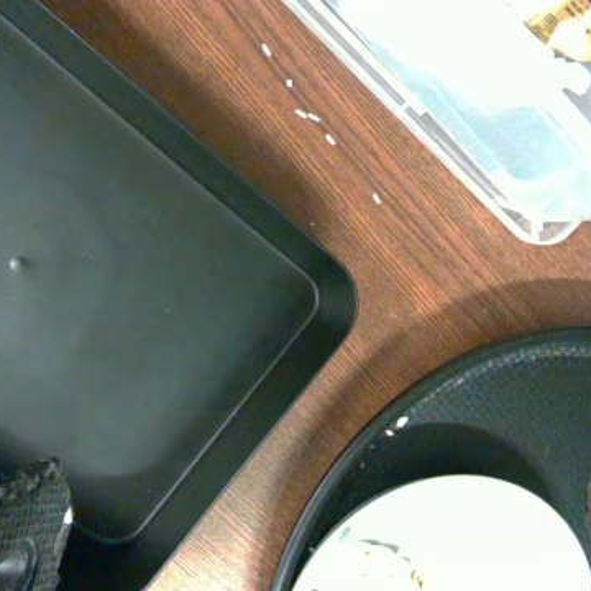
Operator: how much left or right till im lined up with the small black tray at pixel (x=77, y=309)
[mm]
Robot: left: 122
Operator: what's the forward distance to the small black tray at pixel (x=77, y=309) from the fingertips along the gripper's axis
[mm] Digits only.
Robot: 154
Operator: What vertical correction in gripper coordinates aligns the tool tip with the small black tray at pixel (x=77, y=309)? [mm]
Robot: down: 45
